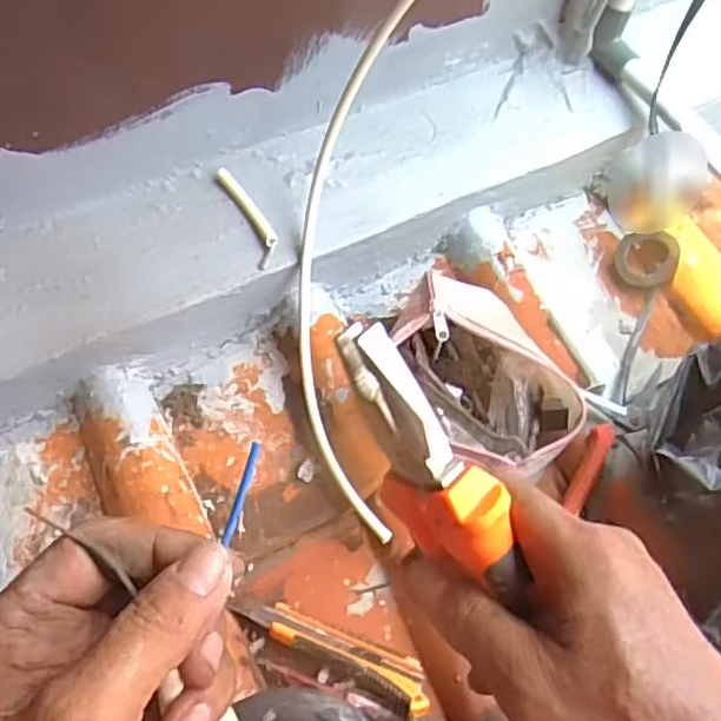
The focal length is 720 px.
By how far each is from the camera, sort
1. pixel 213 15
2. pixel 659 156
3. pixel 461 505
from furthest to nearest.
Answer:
pixel 659 156 → pixel 213 15 → pixel 461 505

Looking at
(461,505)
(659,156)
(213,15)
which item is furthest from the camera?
(659,156)

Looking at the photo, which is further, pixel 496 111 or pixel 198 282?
pixel 496 111

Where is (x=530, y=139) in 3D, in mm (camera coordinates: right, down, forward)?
(163, -212, 693)

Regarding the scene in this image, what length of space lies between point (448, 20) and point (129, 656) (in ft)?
2.006

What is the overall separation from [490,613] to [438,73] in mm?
570

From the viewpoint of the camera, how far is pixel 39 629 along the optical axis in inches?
9.17

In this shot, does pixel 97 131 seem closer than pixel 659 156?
Yes

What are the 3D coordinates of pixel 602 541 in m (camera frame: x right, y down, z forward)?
(0.084, 0.062, 0.249)

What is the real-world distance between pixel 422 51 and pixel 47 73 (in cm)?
32.6

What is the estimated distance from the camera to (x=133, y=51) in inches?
21.49

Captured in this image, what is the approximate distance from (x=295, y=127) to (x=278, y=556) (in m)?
0.383

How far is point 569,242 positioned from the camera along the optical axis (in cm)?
73.1

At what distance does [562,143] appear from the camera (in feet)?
2.283

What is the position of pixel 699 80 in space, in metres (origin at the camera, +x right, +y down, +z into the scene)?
(0.353, -0.292, 0.752)

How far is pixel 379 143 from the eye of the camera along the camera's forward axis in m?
0.677

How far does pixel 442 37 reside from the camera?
66.3 centimetres

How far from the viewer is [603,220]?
2.386 ft

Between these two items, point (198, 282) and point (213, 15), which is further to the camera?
point (198, 282)

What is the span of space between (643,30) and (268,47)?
0.416 m

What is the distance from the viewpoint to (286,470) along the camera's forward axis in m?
0.618

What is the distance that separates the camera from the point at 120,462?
0.576 m

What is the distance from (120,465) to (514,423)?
1.048 feet
